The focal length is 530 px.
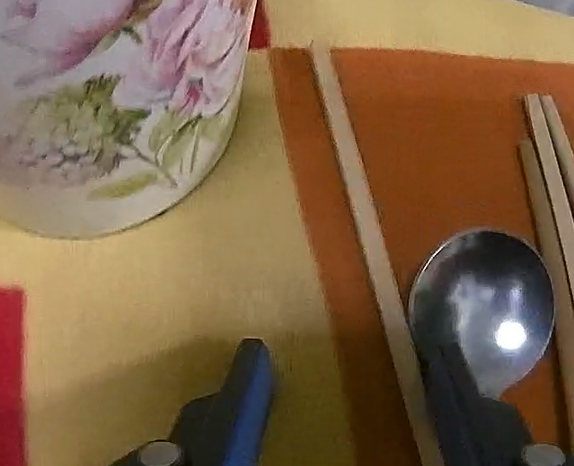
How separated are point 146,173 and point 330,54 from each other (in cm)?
8.5

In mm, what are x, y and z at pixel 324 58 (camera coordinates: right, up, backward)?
(12, 58, -170)

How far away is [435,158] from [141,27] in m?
0.10

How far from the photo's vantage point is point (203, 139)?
0.13 metres

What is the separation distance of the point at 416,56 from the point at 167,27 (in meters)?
0.12

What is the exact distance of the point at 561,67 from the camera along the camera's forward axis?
180 mm

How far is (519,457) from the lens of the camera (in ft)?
0.24

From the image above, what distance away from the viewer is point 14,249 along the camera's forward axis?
0.14m

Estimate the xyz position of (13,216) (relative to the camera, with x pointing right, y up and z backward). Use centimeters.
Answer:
(-7.7, 0.4, -13.4)

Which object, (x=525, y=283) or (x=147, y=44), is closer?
(x=147, y=44)

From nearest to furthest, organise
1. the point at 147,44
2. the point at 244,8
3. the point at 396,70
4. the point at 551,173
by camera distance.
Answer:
1. the point at 147,44
2. the point at 244,8
3. the point at 551,173
4. the point at 396,70

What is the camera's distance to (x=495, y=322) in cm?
11.7

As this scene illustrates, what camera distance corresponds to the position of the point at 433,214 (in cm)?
14.9

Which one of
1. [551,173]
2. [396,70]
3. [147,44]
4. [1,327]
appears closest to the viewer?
[147,44]

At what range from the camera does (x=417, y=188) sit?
153 millimetres

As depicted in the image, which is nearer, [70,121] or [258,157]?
[70,121]

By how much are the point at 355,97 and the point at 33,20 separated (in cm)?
11.8

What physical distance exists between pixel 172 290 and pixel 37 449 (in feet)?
0.18

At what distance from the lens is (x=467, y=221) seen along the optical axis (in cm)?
14.8

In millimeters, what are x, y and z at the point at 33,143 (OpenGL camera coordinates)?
(-50, 17, -94)

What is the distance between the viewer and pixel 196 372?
0.13m

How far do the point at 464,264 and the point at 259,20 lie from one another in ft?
0.39

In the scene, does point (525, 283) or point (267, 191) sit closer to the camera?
point (525, 283)
